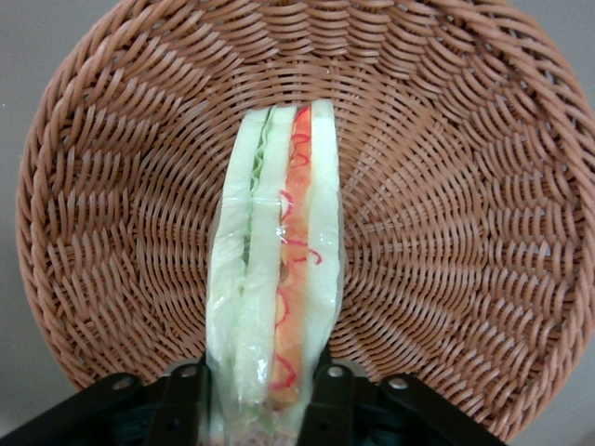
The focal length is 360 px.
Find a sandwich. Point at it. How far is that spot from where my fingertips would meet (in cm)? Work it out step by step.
Where the fingertips would meet: at (273, 343), depth ≈ 16.3 cm
Sandwich: at (273, 261), depth ≈ 13.6 cm
Forward = object depth - fingertip depth = 13.6 - 16.3 = -2.7 cm
Right of the fingertips ≈ 0.2 cm
Down from the fingertips ≈ -4.0 cm
Distance = √(forward² + right² + down²) = √((-2.7)² + 0.2² + (-4.0)²) = 4.8 cm
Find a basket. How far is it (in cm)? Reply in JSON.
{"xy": [445, 224], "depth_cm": 20.9}
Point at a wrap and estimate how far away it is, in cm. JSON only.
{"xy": [279, 200], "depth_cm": 14.9}
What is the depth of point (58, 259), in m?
0.192
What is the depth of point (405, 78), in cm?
19.1
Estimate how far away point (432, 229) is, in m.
0.211
